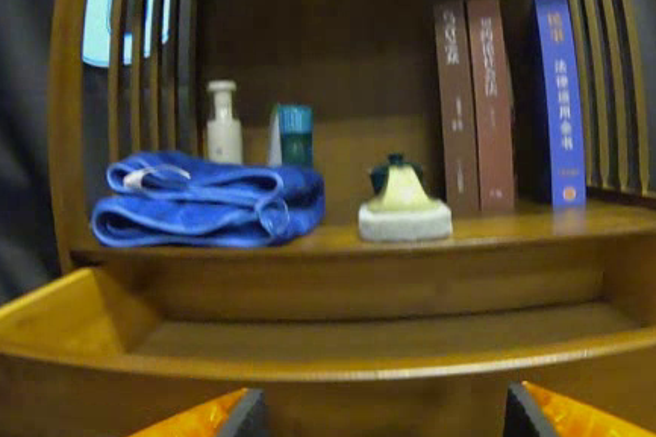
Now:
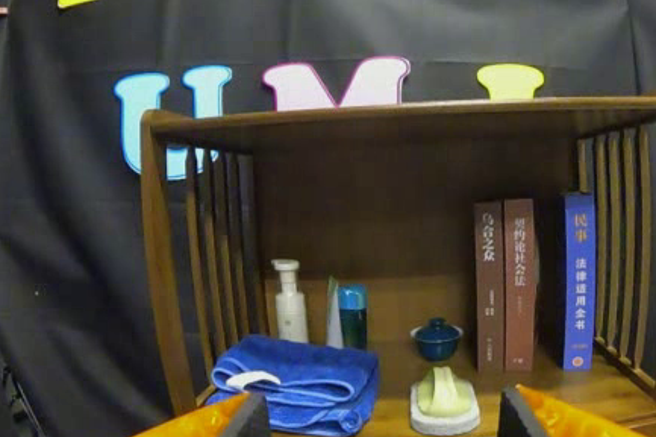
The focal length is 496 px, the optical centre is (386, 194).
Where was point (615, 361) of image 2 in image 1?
[616, 195]
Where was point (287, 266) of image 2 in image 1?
[221, 86]
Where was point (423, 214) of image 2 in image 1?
[379, 52]
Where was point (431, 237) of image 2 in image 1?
[390, 75]
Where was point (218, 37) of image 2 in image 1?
out of view
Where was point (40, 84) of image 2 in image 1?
out of view
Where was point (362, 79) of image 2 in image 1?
out of view
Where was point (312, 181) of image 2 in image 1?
[259, 21]
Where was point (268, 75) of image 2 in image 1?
out of view
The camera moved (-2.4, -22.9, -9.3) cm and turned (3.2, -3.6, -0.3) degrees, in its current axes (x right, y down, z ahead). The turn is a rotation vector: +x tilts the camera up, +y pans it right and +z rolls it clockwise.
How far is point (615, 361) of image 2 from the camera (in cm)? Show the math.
Match in image 1: (616, 195)
Lens distortion: too large to triangulate
Depth ≈ 58.4 cm
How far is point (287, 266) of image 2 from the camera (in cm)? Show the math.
Match in image 1: (221, 86)
Lens distortion: too large to triangulate
Depth ≈ 66.5 cm
